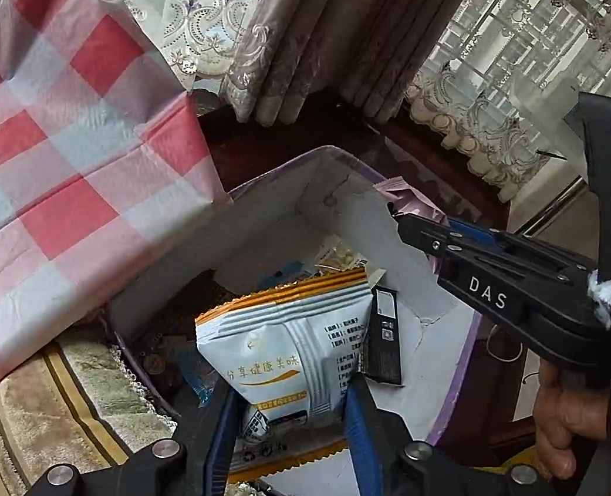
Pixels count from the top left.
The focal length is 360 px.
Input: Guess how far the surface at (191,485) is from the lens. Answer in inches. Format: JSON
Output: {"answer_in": 2.5}
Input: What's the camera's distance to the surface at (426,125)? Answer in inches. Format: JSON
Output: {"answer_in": 64.2}
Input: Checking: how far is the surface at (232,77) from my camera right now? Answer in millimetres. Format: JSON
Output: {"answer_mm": 1104}
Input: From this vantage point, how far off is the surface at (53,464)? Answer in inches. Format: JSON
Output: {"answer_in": 3.7}
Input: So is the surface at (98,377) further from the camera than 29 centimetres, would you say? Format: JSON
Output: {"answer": false}
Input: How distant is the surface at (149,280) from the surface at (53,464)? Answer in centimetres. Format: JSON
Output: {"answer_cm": 17.6}
